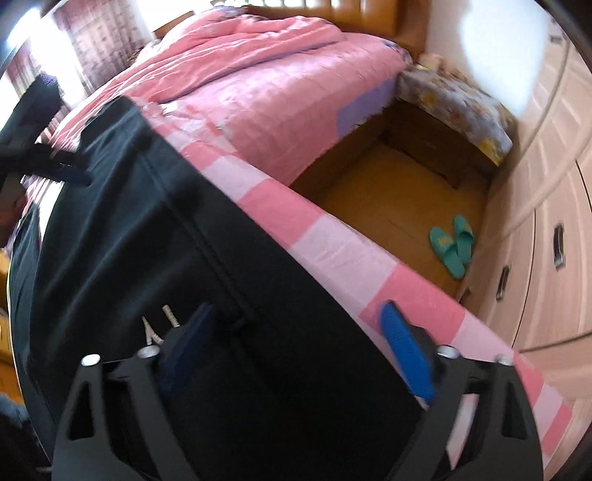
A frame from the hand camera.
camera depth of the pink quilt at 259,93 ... 47.4 centimeters.
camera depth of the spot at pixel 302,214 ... 15.5 centimeters.
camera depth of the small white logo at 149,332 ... 11.2 centimeters.
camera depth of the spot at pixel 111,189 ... 18.3 centimeters.
